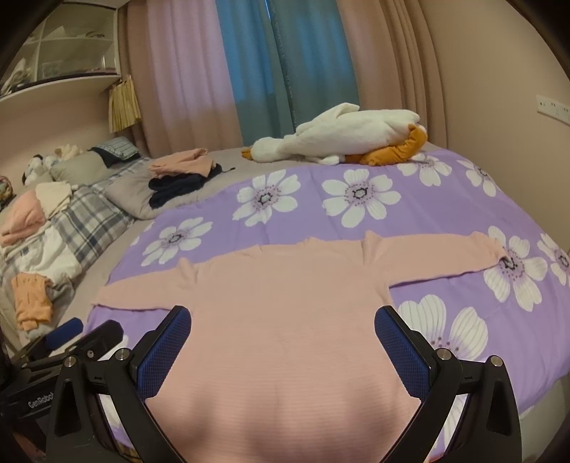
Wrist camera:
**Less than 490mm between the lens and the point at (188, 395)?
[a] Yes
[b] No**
a

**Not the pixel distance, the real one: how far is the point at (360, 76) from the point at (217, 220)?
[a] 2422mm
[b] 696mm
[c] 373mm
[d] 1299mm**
d

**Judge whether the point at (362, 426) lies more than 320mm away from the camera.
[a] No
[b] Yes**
a

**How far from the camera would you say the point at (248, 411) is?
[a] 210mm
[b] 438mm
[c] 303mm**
a

